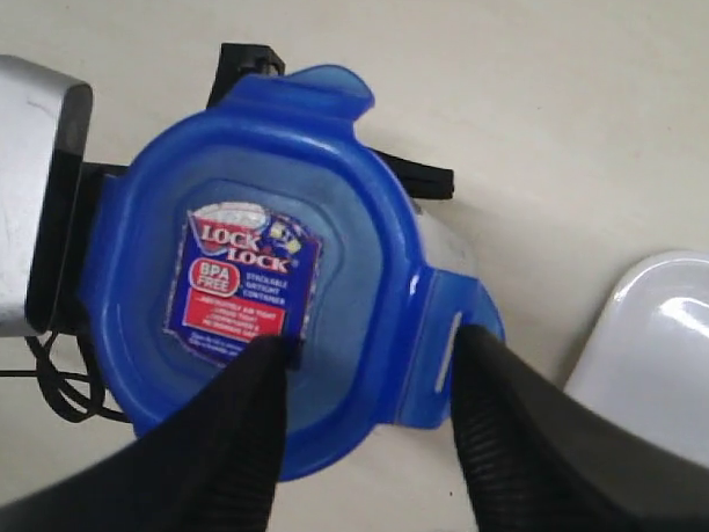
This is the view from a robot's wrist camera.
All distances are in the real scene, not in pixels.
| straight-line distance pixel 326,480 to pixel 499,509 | 23.2 cm |
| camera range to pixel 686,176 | 25.4 cm |
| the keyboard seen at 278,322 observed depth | No keyboard visible |
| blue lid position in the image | 256,275 |
